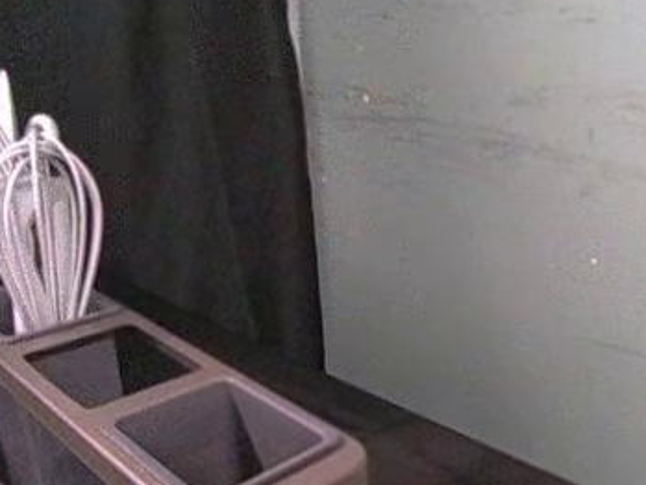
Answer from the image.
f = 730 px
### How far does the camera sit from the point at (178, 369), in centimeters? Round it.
30 centimeters

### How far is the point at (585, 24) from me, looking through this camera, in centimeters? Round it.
68 centimeters

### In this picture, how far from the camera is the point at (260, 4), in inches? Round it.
37 inches

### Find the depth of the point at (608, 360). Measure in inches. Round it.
29 inches

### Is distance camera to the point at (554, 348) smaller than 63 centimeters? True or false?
False

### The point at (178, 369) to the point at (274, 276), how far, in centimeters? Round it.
74 centimeters

